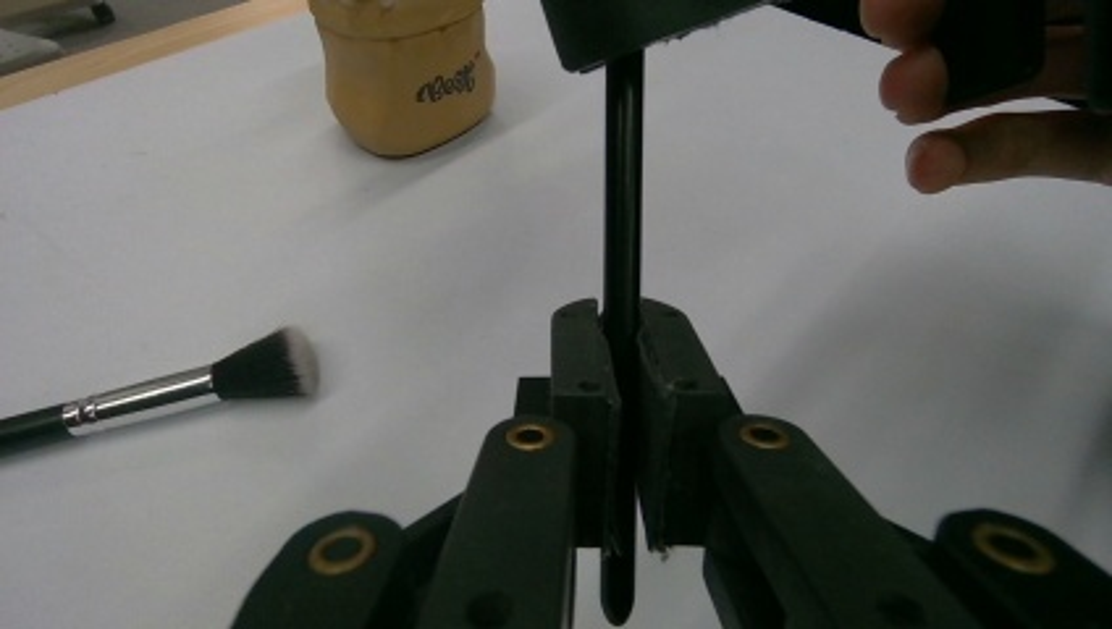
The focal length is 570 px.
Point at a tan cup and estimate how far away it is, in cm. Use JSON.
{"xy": [407, 58], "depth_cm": 24.9}
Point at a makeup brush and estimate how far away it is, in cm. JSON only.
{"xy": [268, 370], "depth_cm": 18.9}
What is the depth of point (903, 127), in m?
0.30
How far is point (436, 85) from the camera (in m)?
0.26
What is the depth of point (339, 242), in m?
0.25
